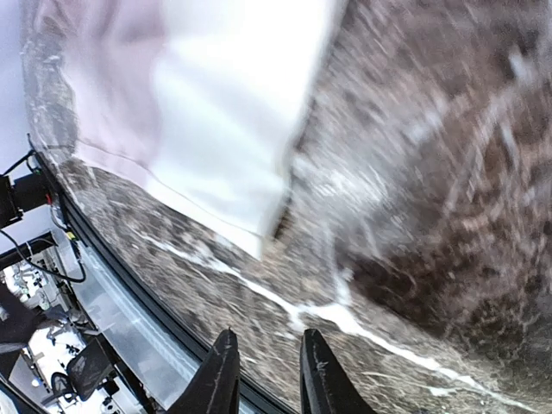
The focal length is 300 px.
**Question:** Report the depth value at the spot at pixel (127, 324). (in cm) Just the number.
**Answer:** 37.7

**Question:** Report the depth value at the spot at pixel (402, 142). (in cm) Just the number.
**Answer:** 7.7

**Question:** Report the depth value at the spot at pixel (261, 194). (in cm) Just the number.
**Answer:** 11.8

**Question:** Report the depth value at the spot at pixel (313, 202). (in cm) Just the number.
**Answer:** 10.4

**Question:** Report the depth value at the spot at pixel (172, 94). (in cm) Just the number.
**Answer:** 13.1

